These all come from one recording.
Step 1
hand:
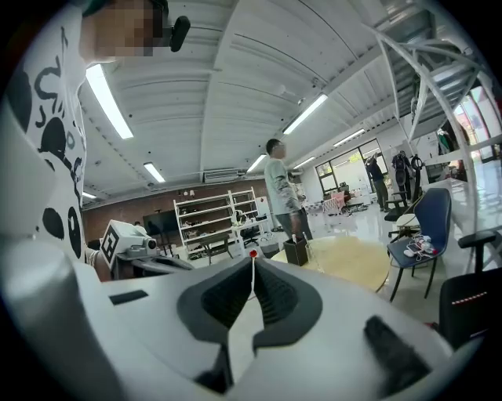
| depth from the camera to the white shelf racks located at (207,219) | 4.49 m |
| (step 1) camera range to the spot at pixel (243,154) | 3.95 m |
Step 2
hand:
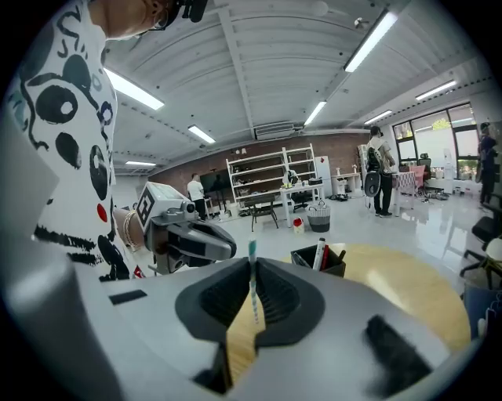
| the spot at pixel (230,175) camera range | 4.23 m |
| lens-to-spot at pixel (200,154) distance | 4.71 m |
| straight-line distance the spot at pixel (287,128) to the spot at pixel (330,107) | 1.59 m |
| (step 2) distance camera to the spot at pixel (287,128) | 3.62 m |
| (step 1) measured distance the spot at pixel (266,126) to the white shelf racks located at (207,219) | 3.87 m |
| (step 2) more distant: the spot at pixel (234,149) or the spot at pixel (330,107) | the spot at pixel (234,149) |
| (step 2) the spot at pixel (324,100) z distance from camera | 2.02 m |
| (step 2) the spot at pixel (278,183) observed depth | 4.51 m |
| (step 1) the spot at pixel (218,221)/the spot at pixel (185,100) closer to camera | the spot at pixel (185,100) |
